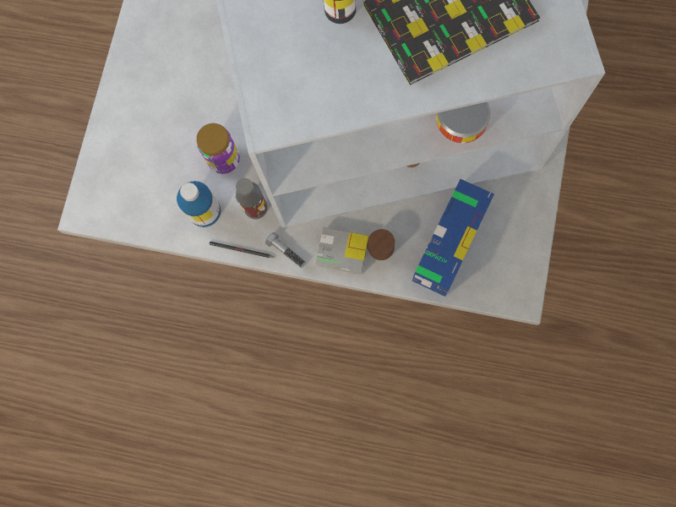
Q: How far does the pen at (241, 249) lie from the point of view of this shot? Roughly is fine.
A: 146 centimeters
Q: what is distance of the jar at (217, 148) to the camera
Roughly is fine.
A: 139 centimeters
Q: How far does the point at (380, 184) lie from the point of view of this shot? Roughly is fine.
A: 147 centimeters
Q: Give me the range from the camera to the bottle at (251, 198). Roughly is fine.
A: 137 centimeters
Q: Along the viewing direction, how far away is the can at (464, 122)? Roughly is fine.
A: 124 centimeters
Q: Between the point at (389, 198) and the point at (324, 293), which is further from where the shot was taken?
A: the point at (324, 293)
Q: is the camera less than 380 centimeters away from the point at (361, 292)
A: yes
